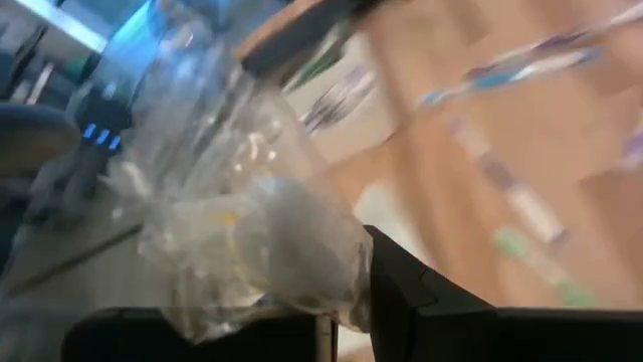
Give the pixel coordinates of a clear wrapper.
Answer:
[251,231]

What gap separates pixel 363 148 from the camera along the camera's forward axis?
457 millimetres

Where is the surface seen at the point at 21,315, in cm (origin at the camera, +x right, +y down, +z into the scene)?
(-237.0, 102.9, 253.3)

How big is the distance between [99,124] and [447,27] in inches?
138.79

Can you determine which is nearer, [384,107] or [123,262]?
[384,107]

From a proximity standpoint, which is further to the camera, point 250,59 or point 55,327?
point 55,327

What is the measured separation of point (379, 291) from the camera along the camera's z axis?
7.7cm

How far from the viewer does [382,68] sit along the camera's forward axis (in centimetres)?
50.9

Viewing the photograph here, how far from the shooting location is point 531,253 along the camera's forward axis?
0.299 m

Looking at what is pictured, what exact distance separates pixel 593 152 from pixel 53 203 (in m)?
3.847

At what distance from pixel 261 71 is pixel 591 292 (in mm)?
615

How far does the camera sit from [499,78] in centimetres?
38.6

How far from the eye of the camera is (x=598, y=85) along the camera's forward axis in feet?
1.060

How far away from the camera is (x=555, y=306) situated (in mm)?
274

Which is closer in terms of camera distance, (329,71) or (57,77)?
(329,71)

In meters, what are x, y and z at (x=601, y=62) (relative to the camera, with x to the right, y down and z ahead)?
(0.284, -0.124, 0.329)

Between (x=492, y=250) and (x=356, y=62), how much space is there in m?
0.311

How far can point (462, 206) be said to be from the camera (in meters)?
0.354
